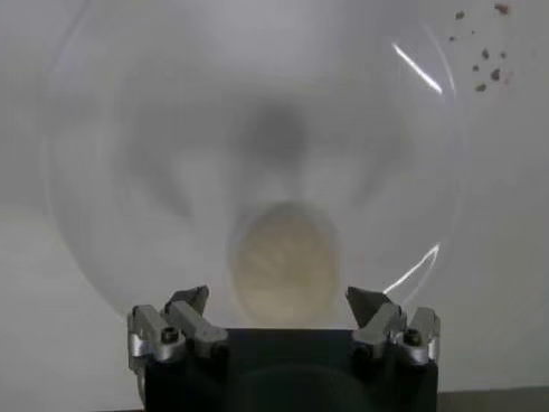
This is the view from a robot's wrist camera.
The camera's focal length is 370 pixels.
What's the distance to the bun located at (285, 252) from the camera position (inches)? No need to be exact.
12 in
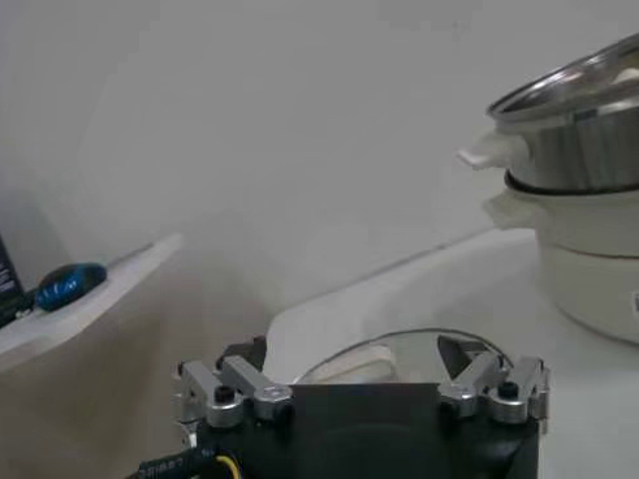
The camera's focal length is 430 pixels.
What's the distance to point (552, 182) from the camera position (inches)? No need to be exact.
13 in
